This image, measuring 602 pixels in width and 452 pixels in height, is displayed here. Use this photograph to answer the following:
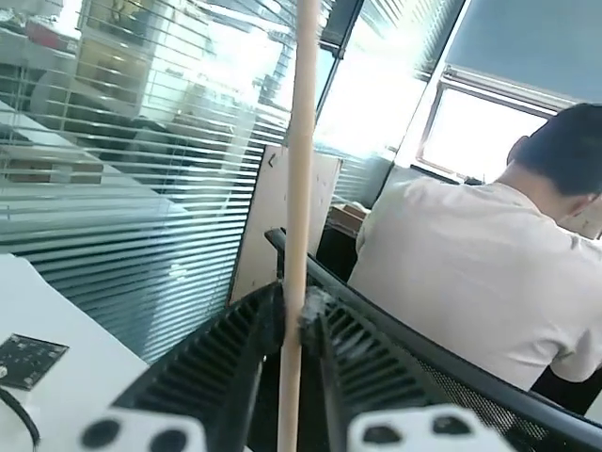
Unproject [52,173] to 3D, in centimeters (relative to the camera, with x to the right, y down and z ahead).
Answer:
(-40.5, -7.7, 71.3)

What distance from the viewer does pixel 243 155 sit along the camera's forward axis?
3.330 ft

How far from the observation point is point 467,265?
0.664m

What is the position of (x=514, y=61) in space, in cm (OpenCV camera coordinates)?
(70.4, -50.9, 137.7)

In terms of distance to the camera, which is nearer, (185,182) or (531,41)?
(185,182)

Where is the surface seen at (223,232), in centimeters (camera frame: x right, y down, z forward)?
(-18.0, 3.0, 105.8)

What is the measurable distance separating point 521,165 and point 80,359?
0.700 metres

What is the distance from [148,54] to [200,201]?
1.080 feet

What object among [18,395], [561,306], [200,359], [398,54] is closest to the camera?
[200,359]

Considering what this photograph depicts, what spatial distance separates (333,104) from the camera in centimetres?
117.1

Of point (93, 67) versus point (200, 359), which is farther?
point (93, 67)

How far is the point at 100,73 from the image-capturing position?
71.3cm

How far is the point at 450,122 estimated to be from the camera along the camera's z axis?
160.7 centimetres

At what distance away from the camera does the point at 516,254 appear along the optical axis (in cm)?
63.9

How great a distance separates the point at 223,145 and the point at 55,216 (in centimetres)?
36.9

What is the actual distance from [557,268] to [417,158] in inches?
42.81

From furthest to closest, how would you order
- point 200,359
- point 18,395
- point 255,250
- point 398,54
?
point 398,54 > point 255,250 > point 18,395 > point 200,359

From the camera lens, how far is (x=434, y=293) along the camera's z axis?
684 mm

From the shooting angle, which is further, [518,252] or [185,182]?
[185,182]

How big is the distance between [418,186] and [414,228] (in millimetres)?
79

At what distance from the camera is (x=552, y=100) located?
132.0 centimetres

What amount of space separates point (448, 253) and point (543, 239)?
0.444 ft

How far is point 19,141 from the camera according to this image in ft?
2.169
